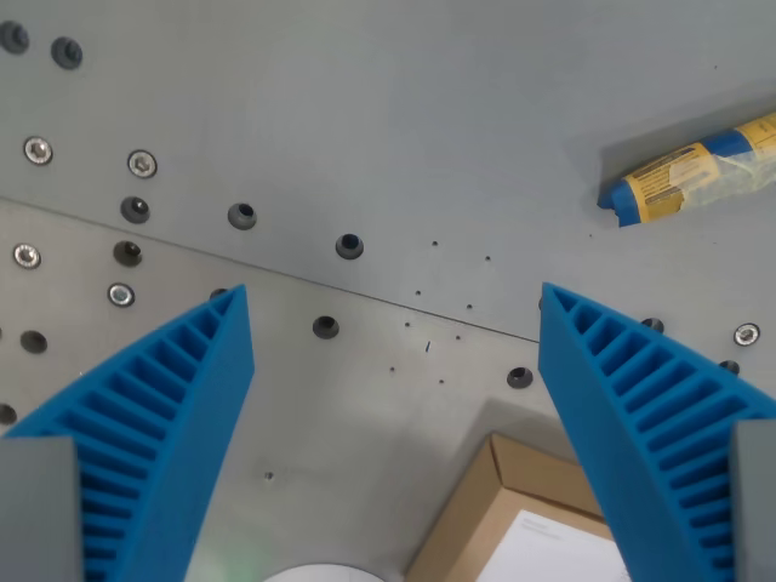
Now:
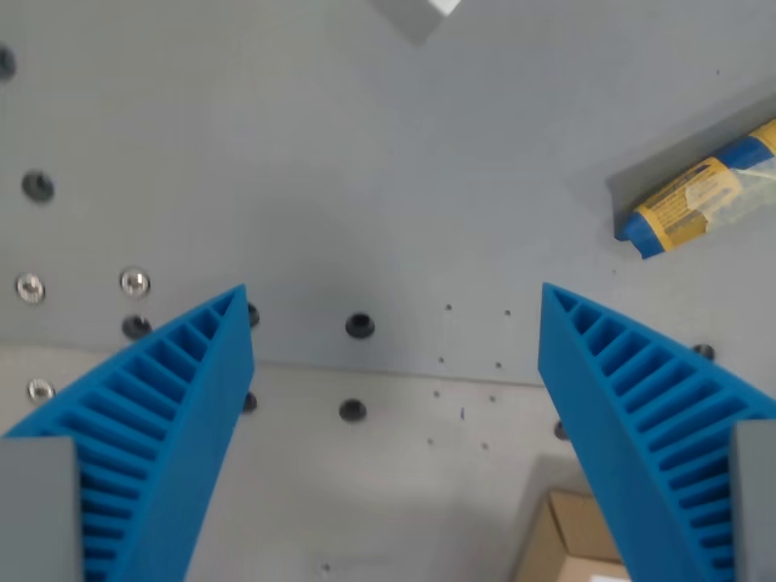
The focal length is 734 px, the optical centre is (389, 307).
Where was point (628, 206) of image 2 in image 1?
[617, 175]
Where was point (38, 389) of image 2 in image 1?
[23, 253]
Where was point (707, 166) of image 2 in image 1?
[692, 149]
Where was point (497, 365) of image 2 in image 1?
[469, 306]
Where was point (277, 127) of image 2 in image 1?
[308, 38]
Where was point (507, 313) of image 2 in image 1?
[487, 258]
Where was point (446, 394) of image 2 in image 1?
[417, 326]
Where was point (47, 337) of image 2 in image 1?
[44, 204]
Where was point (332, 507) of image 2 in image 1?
[289, 418]
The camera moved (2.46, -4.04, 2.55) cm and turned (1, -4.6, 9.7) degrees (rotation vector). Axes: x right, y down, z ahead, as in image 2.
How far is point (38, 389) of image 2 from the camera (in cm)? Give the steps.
Same point in image 1: (23, 253)
Lens distortion: small
Without the rotation = (23, 253) rotated by (-1, 4.6, -9.7) degrees = (91, 323)
Parallax in y = 323 − 389 = -66 px
Pixels from centre = 323 − 307 = 16 px
Depth = (focal length × move down − pixels from centre × move ahead) ÷ parallax = (734 × (-4.04) − 16 × 2.55) ÷ (-66) = (-2965.36 − 40.8) ÷ (-66) = -3006.16 ÷ (-66) = 45.5 cm
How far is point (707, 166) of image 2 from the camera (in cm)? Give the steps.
Same point in image 1: (692, 149)
Lens distortion: small
Without the rotation = (692, 149) rotated by (-1, 4.6, -9.7) degrees = (730, 102)
Parallax in y = 102 − 166 = -64 px
Pixels from centre = 102 − 307 = -205 px
Depth = (focal length × move down − pixels from centre × move ahead) ÷ parallax = (734 × (-4.04) − (-205) × 2.55) ÷ (-64) = (-2965.36 − (-522.75)) ÷ (-64) = -2442.61 ÷ (-64) = 38.2 cm
